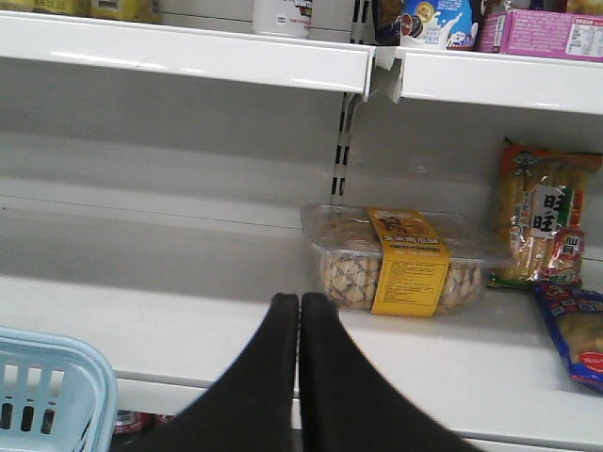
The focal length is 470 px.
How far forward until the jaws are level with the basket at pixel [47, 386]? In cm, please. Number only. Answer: 20.5
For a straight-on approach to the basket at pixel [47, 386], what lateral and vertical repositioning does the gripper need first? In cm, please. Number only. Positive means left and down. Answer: (20.1, 20.0)
